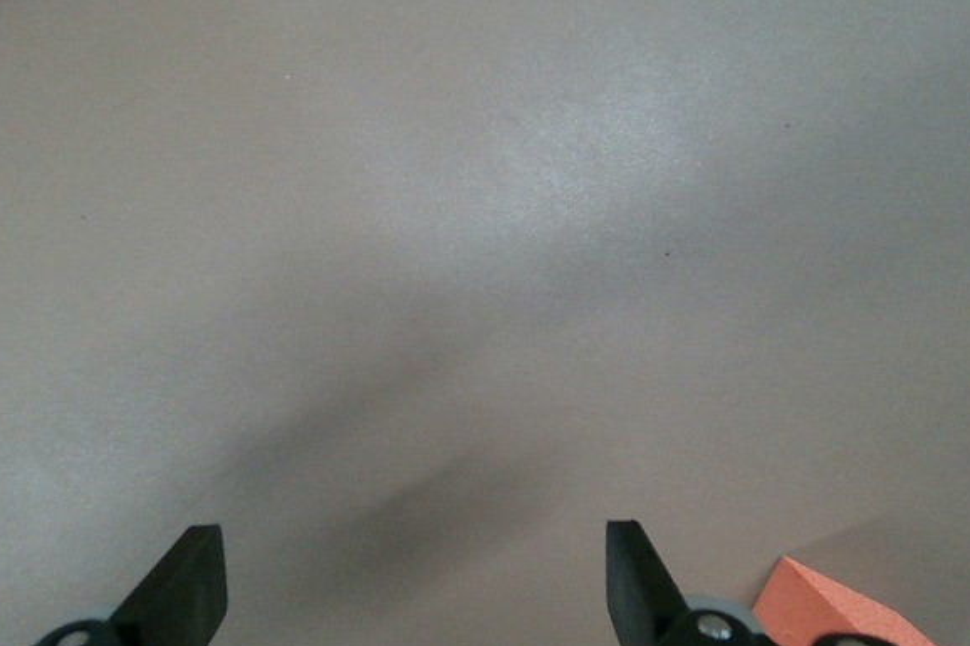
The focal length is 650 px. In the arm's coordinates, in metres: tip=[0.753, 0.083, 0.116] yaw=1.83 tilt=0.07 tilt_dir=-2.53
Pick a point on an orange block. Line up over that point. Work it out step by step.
Orange block: pixel (801, 604)
Going straight down, the gripper lands at: (439, 418)
Gap right in the picture ≈ 0.150 m
Gap up in the picture ≈ -0.075 m
Picture right, in the arm's axes = (cos(yaw), sin(yaw)) = (cos(1.83), sin(1.83)) = (-0.256, 0.967)
Picture up, in the arm's axes = (-sin(yaw), cos(yaw)) = (-0.967, -0.256)
Move = gap right × picture right + gap up × picture up = 0.150 × (-0.256, 0.967) + (-0.075) × (-0.967, -0.256) = (0.034, 0.164) m
New position = tip + move = (0.753, 0.083) + (0.034, 0.164) = (0.787, 0.247) m
Distance to move = √(0.034² + 0.164²) = 0.167 m
Lined up before the move (within 0.02 m)? 0.167 ≥ 0.02, so no
